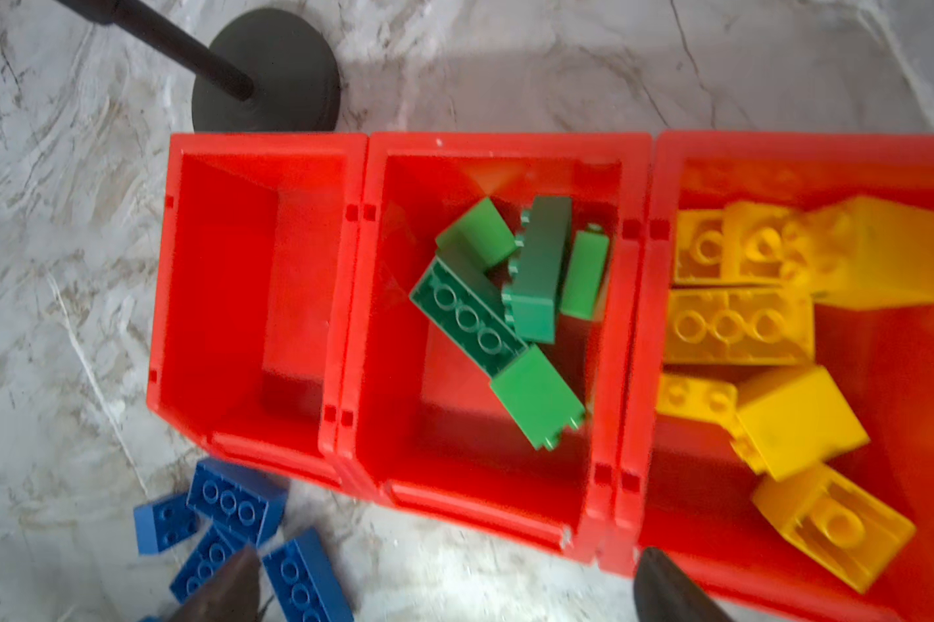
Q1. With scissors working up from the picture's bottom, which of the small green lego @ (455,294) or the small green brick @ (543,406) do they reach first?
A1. the small green brick

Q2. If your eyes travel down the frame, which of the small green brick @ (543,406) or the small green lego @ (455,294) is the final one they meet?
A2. the small green brick

